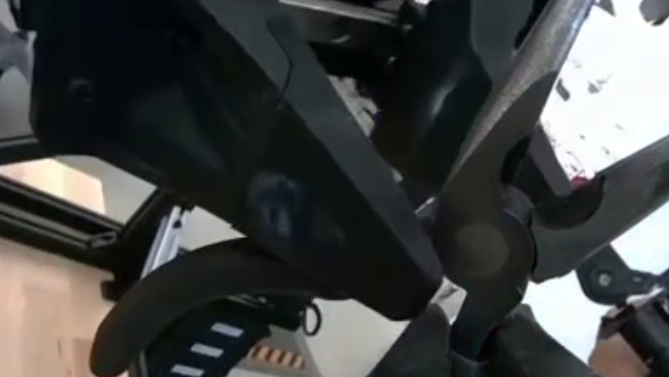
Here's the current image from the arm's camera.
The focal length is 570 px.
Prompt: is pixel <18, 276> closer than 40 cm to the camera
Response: no

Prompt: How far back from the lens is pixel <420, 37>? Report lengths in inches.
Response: Estimated at 5.7 in.

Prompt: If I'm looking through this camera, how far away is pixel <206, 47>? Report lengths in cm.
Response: The camera is 9.5 cm from pixel <206, 47>.

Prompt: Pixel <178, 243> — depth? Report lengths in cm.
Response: Its depth is about 64.7 cm.

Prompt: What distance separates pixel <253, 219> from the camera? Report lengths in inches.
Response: 3.8 in or so.

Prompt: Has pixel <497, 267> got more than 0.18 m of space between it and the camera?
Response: no

